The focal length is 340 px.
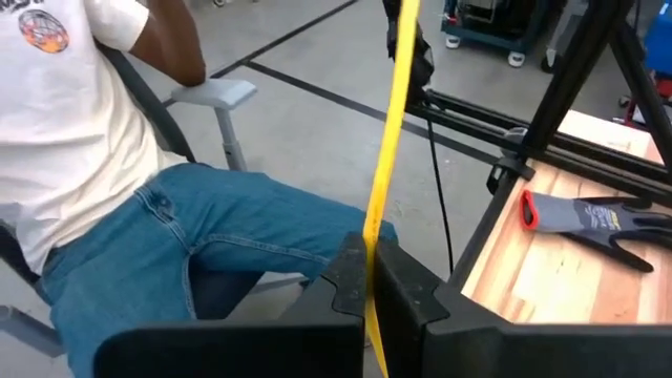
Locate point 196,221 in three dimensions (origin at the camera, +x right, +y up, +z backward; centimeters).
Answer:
(-27.8, -5.9, -66.9)

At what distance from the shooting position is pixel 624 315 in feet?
1.34

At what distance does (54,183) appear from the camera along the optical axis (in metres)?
0.63

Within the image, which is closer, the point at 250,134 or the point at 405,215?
the point at 405,215

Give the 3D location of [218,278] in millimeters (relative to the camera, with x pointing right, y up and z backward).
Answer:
(-254, -187, -725)

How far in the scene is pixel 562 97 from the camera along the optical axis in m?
0.50

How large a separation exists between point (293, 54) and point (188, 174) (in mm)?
1973

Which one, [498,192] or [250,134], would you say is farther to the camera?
[250,134]

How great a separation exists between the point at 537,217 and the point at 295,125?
5.174 ft

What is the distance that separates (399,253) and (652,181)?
0.66 metres

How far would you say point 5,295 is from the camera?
125.0cm

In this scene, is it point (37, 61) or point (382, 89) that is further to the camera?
point (382, 89)

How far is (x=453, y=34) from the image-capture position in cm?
235.7

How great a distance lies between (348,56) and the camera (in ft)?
7.88

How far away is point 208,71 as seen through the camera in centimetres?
234.9

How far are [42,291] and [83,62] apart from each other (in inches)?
17.57

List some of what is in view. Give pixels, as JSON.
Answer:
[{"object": "yellow cord", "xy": [394, 116]}]

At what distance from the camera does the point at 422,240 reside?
4.485 feet
